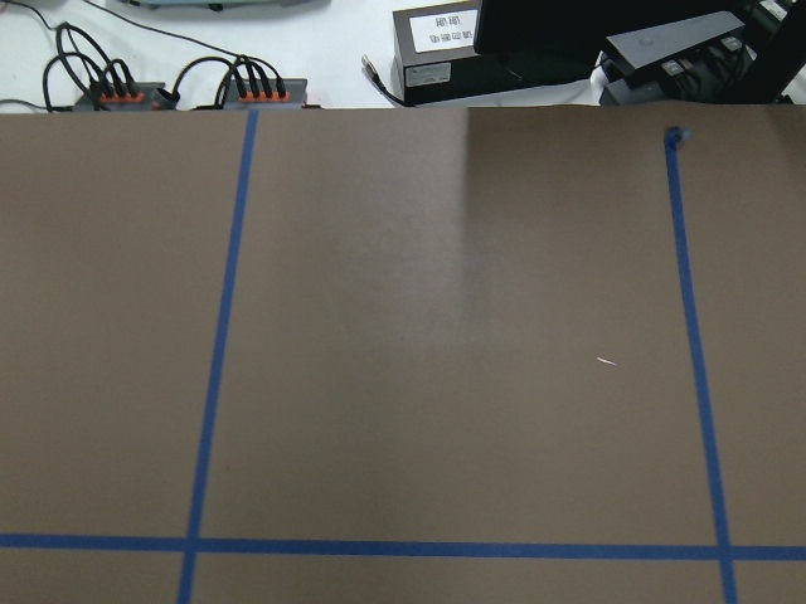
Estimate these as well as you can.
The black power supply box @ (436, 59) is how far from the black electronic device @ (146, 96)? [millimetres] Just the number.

339

